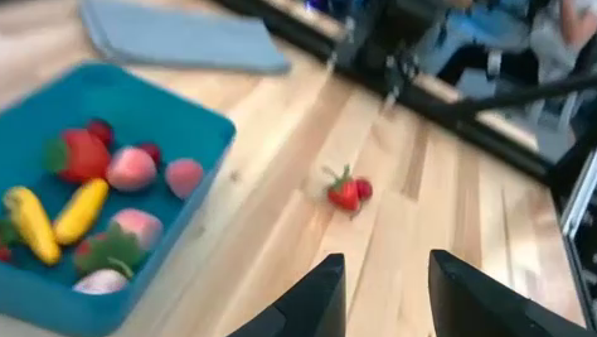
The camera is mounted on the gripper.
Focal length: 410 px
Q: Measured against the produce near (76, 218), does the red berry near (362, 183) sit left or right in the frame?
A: right
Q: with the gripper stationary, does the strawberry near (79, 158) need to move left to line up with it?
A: no
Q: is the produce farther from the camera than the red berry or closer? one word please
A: closer
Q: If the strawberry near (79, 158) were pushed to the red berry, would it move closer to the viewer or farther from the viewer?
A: farther
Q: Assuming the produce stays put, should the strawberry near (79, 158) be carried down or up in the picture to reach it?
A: down
